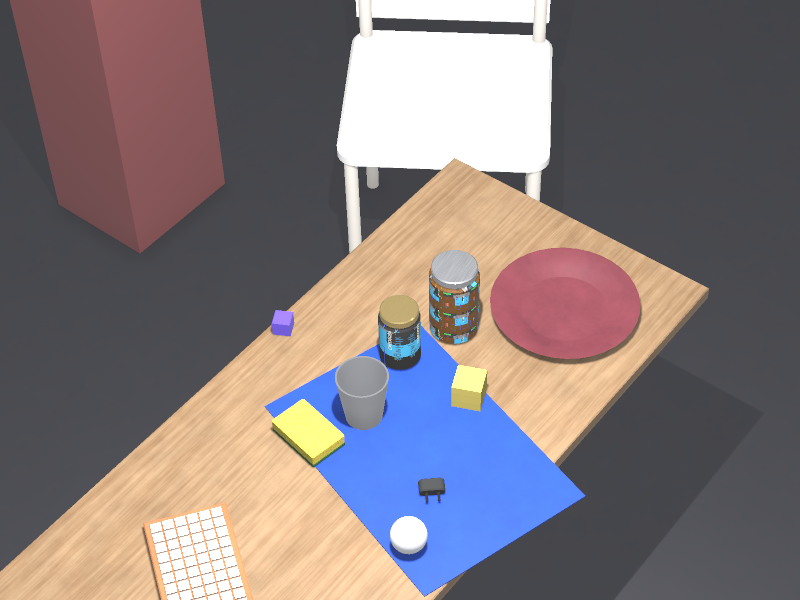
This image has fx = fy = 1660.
<question>Tell me the distance from the camera to the spot at column 259, row 211.</question>
<answer>Around 396 centimetres</answer>
<question>The cup near column 362, row 390 — depth?</question>
<answer>Around 269 centimetres</answer>
<question>Tell me the distance from the camera to the charger near column 431, row 487.</question>
<answer>Around 258 centimetres</answer>
<question>Give the depth of the cube near column 469, row 388 relative to the camera.</question>
<answer>Around 267 centimetres</answer>
<question>depth from camera for the spot at column 643, row 264</question>
<answer>Around 291 centimetres</answer>
<question>Of the ball near column 408, row 535 and the spot at column 601, row 261, which has the smaller depth?</question>
<answer>The ball near column 408, row 535</answer>
<question>the spot at column 611, row 413 or the spot at column 462, row 502 nearer to camera</question>
<answer>The spot at column 462, row 502</answer>
